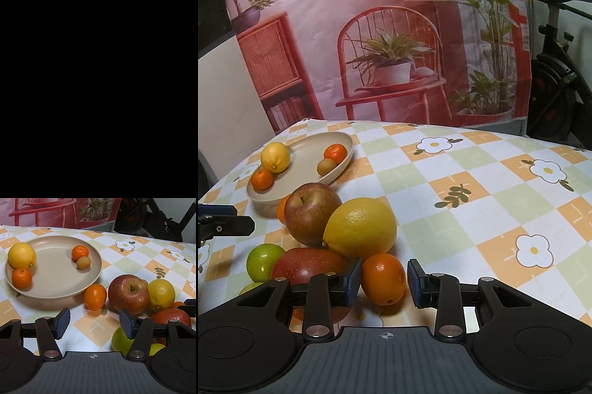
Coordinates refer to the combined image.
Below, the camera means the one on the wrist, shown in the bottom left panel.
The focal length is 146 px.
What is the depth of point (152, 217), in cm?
117.6
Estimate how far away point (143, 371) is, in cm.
4.7
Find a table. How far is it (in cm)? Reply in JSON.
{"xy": [136, 262], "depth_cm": 35.3}
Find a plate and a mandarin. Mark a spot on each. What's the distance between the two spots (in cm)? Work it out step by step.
Plate: at (95, 270), depth ≈ 29.0 cm
Mandarin: at (95, 297), depth ≈ 21.8 cm
Difference in the image plane ≈ 4.4 cm
Depth difference = 29.0 - 21.8 = 7.2 cm
Distance = √(difference in the image plane² + depth difference²) = √(4.4² + 7.2²) = 8.4 cm
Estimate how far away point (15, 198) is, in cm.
58.9
